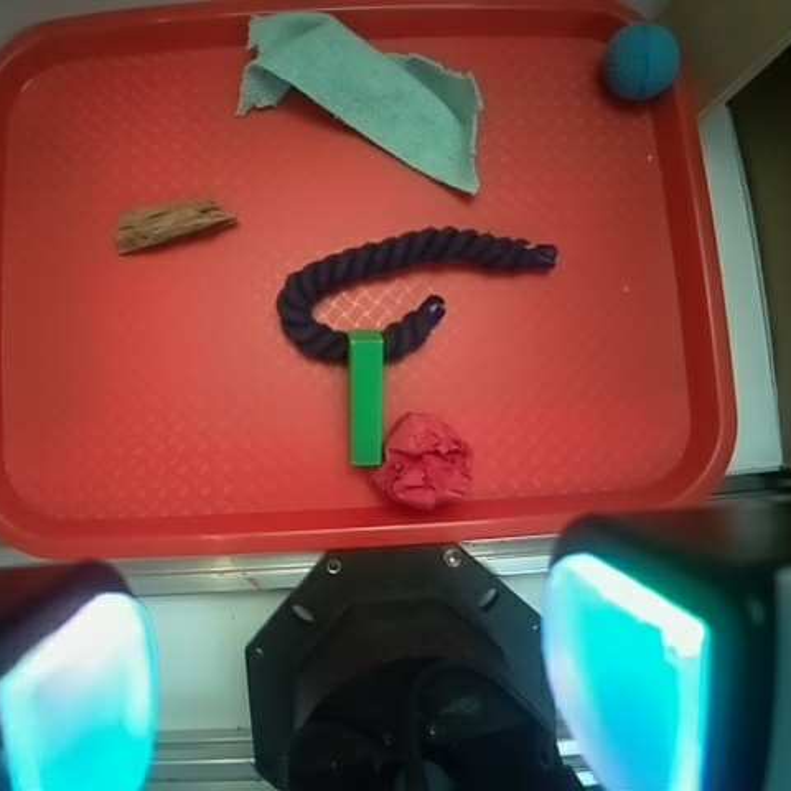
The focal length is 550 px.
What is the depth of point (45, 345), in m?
0.288
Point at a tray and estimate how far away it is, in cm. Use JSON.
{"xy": [55, 429], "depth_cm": 28.4}
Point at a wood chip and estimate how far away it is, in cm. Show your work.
Pixel: (173, 226)
Edge pixels: (116, 236), (223, 209)
Apparent size = sqrt((223 - 116)**2 + (236 - 209)**2) = 110 px
Real size ~ 5.9 cm
Distance from the camera = focal length * real size / apparent size = 550 * 5.9 / 110 = 29.5 cm
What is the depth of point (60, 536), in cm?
26.9
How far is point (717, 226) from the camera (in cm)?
30.2
